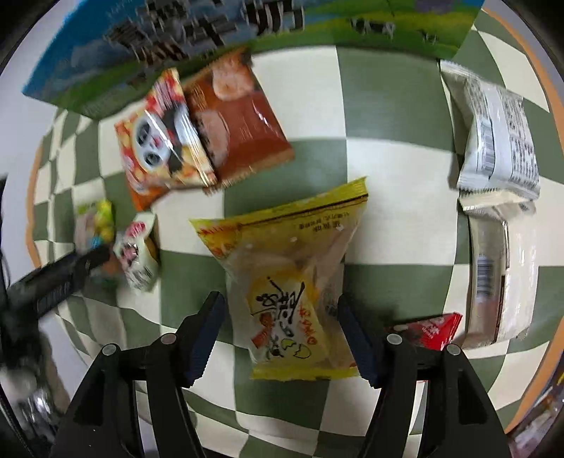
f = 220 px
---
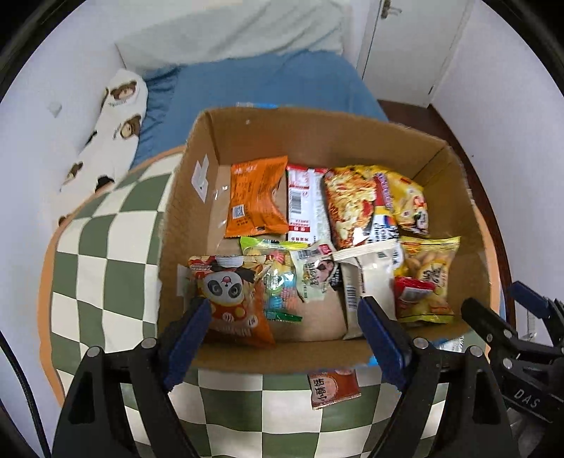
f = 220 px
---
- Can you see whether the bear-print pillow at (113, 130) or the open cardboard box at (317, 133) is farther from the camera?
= bear-print pillow
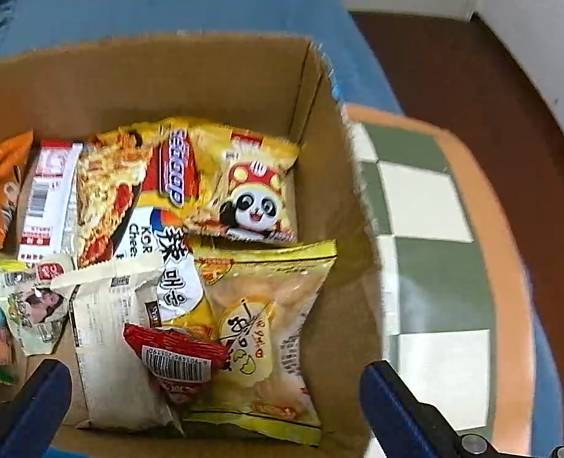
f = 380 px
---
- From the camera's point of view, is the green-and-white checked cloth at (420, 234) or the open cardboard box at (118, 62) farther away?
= green-and-white checked cloth
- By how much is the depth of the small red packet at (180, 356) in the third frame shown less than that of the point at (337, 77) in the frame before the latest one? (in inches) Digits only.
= 27.8
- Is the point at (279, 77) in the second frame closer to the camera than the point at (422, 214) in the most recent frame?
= no
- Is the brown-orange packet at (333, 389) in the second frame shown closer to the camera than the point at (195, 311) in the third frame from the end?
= no
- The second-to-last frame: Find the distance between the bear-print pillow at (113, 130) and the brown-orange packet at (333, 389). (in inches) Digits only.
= 46.4
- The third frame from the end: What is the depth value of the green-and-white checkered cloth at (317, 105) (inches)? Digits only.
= 4.1
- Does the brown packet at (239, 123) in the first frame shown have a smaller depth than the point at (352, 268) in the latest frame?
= yes
